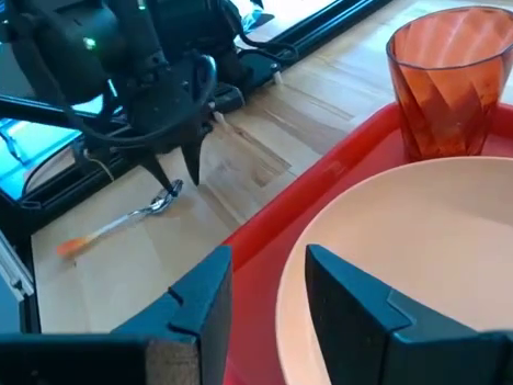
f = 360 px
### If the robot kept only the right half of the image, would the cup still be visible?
Yes.

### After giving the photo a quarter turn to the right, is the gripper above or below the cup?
Above.

